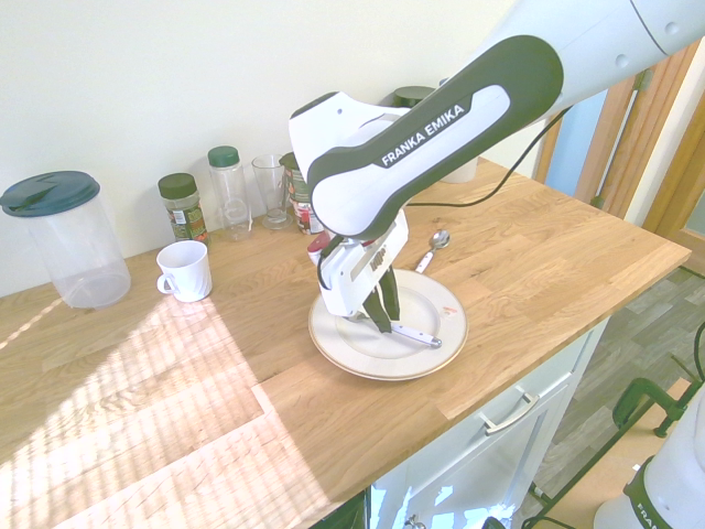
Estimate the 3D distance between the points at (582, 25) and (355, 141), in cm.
20.6
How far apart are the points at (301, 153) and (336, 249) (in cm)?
12.7
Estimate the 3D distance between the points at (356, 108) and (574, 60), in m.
0.24
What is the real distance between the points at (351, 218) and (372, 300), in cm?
23.3
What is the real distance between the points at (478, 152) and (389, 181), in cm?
8.0
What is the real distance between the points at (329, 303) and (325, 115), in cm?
23.2
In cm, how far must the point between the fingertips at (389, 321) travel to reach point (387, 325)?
2.4
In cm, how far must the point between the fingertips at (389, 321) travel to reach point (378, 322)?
2.6
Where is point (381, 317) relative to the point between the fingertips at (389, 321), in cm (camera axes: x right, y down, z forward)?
-1.4, -0.9, -3.3
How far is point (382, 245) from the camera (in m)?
0.62
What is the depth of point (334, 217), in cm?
41.9
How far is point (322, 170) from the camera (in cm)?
40.9
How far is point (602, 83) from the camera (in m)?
0.32
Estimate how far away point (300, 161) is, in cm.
52.5
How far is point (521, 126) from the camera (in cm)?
32.4
